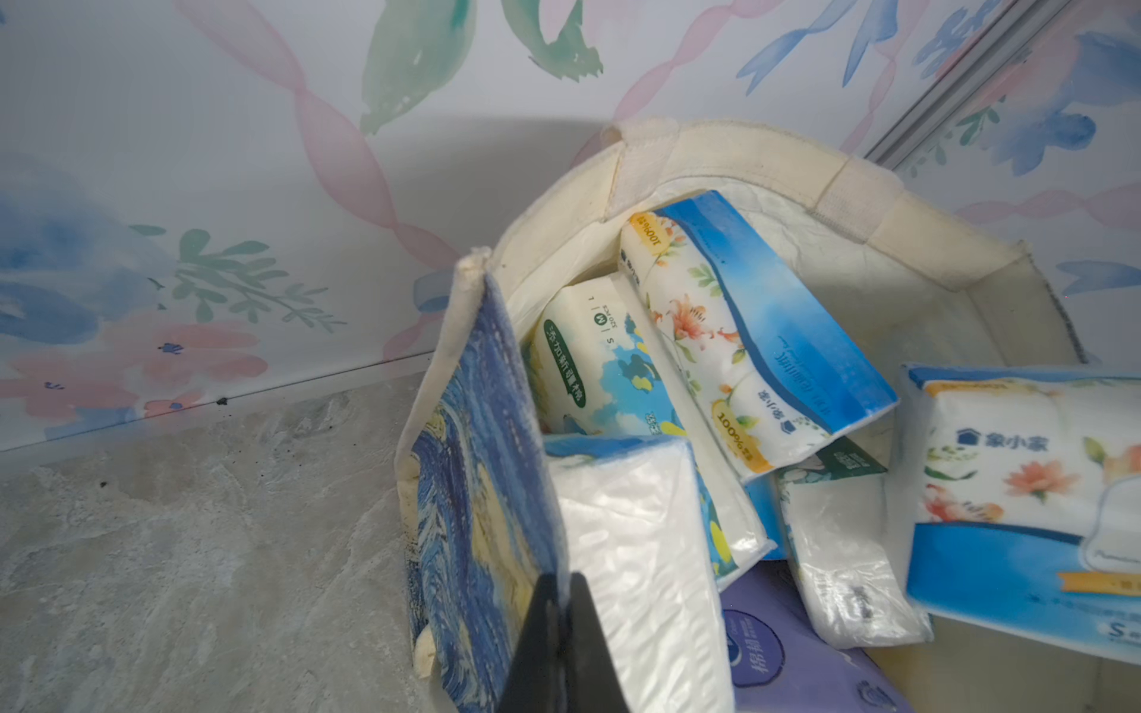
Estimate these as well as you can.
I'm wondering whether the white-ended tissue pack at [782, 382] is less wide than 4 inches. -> yes
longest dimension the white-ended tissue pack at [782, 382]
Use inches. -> roughly 5.1 inches
